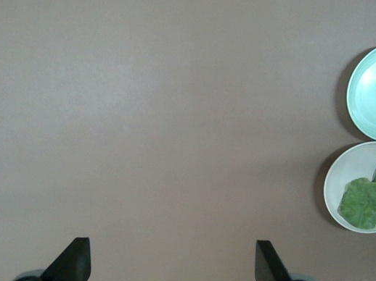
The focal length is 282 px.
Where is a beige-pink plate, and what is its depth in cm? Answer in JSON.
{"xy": [338, 182], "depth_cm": 59.4}
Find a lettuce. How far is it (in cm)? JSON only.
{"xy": [366, 196], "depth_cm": 59.5}
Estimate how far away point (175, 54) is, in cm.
57.1
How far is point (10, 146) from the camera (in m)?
0.613
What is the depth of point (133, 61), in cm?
57.6
